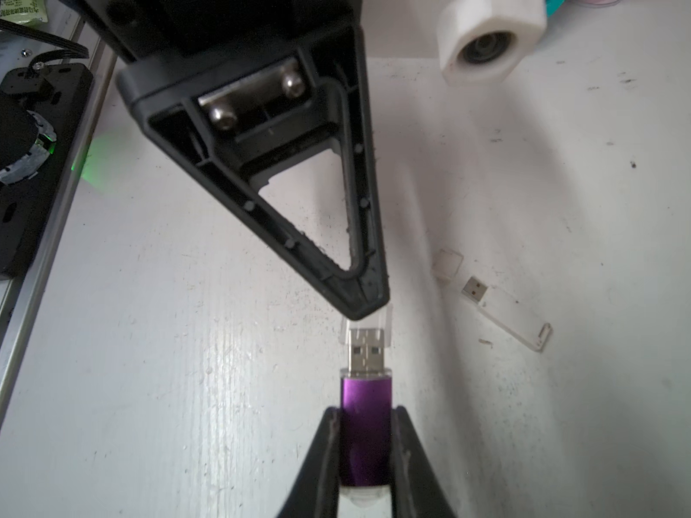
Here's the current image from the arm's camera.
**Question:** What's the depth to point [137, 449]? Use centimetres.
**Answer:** ~17.0 centimeters.

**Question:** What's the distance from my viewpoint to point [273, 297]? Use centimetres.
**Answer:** ~19.8 centimeters.

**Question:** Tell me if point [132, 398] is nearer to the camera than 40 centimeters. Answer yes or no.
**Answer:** Yes.

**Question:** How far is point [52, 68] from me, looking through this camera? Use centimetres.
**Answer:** ~28.6 centimeters.

